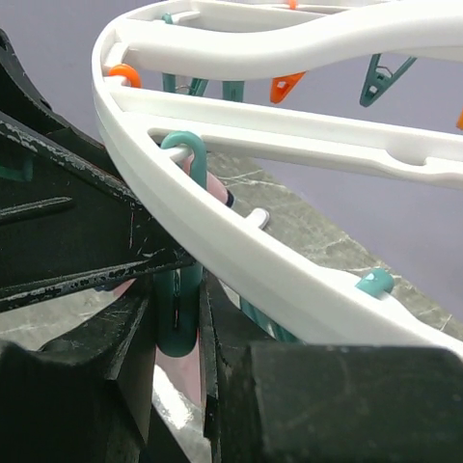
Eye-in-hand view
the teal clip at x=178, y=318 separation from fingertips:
3 centimeters.
